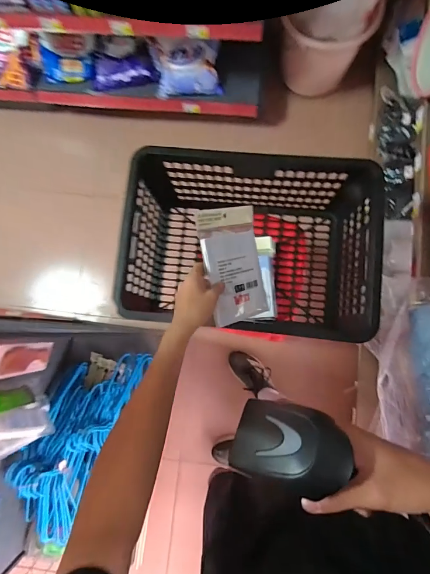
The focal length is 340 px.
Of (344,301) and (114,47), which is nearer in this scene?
(344,301)

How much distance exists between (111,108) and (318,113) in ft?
2.78

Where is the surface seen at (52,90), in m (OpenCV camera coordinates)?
(-0.635, -0.771, 1.325)

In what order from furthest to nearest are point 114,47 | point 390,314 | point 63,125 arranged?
point 63,125 → point 114,47 → point 390,314

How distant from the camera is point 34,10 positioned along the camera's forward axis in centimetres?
101.4

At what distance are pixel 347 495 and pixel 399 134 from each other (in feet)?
4.14

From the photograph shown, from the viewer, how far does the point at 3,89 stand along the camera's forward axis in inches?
52.37

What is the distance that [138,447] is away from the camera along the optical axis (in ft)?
1.22

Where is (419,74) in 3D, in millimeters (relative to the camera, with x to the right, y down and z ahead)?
(529, -550, 875)

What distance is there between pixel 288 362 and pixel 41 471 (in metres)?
0.90

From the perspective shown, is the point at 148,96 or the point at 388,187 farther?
the point at 148,96

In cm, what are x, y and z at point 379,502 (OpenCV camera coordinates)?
(13.2, 17.3, 27.1)

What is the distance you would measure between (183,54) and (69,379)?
3.947 ft

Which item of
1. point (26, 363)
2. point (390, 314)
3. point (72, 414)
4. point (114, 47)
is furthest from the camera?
point (114, 47)

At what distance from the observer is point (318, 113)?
140.5 centimetres

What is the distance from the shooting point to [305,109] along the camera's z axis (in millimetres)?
1397

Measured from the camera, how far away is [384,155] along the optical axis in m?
1.20

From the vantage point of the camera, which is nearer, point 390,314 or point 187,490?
point 390,314

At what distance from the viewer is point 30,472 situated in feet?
3.25

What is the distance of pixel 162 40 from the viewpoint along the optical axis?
1213 mm

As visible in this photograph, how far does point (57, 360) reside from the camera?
3.819 ft

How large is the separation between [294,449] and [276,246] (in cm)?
67.3

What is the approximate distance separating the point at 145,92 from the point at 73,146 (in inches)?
42.88
